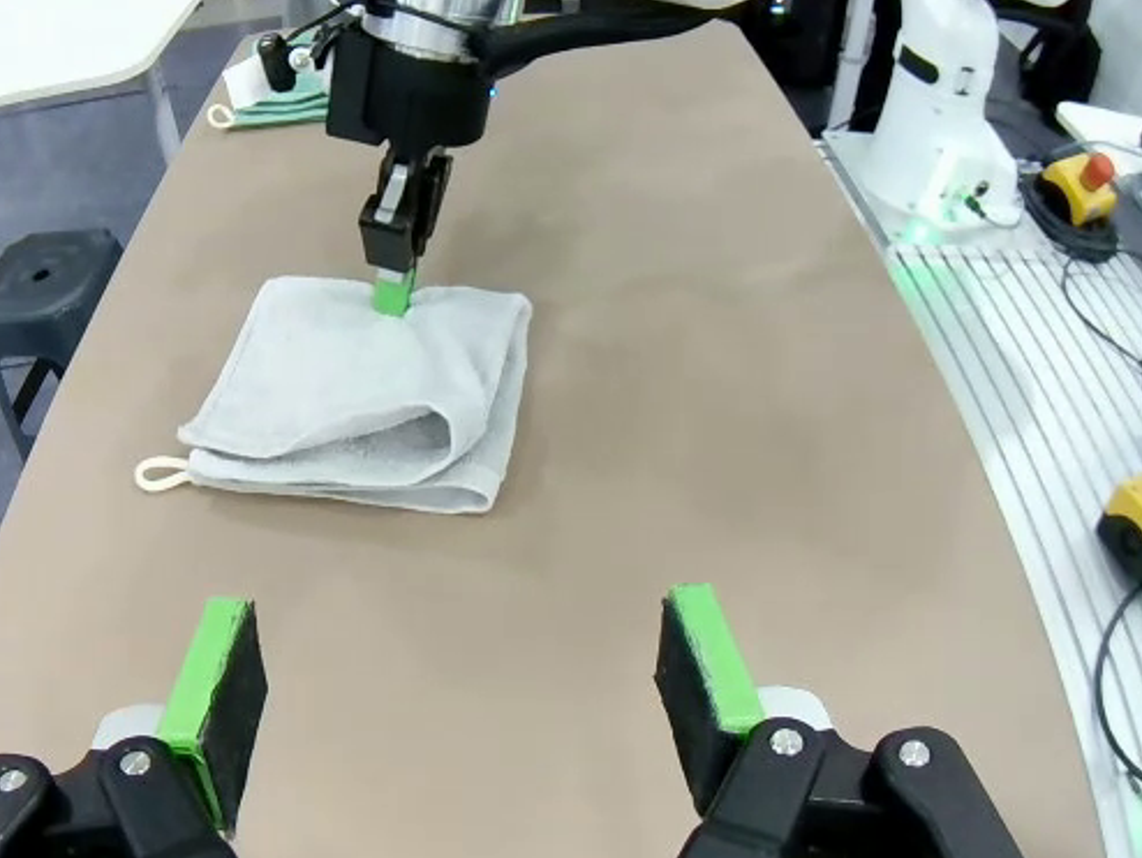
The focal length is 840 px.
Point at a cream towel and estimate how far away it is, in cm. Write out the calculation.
Location: (357, 391)
Endpoints: (220, 374), (518, 407)
Size in the image = √((518 - 220)² + (407 - 374)²) = 300 px
Physical size ≈ 19.2 cm
Distance = focal length · physical size / size in the image = 840 · 19.2 / 300 = 53.8 cm
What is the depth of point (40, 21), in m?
1.12
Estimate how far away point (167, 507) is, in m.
0.46
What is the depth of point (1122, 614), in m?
0.50
